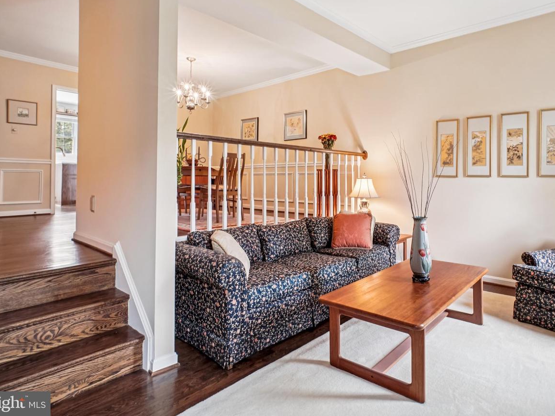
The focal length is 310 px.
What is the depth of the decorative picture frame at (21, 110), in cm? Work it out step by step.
Endpoints: (6, 112), (37, 112)
Physical size ≈ 46.3 cm
Size in pixels = 37 − 6 = 31 px
Distance = focal length × physical size ÷ size in pixels = 310 × 46.3 ÷ 31 = 463.0 cm
